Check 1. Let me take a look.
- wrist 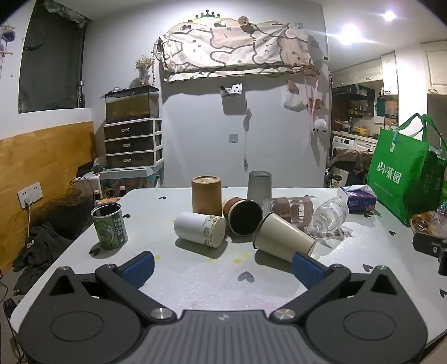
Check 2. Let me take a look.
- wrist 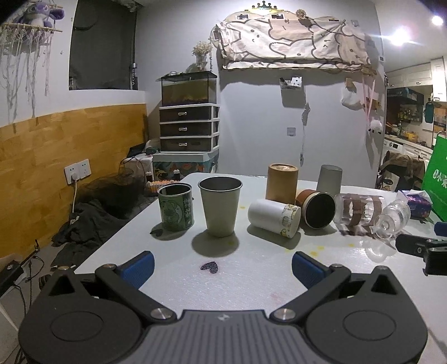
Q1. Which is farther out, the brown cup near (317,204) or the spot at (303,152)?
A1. spot at (303,152)

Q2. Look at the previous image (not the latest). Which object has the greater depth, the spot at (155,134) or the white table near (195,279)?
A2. spot at (155,134)

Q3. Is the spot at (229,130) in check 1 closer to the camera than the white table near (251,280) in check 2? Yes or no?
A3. no

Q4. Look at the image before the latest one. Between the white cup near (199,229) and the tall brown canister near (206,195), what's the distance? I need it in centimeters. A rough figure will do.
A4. 8

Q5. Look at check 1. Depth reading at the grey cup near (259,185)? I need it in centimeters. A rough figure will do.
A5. 52

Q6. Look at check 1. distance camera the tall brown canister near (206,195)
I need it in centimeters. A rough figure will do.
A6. 44

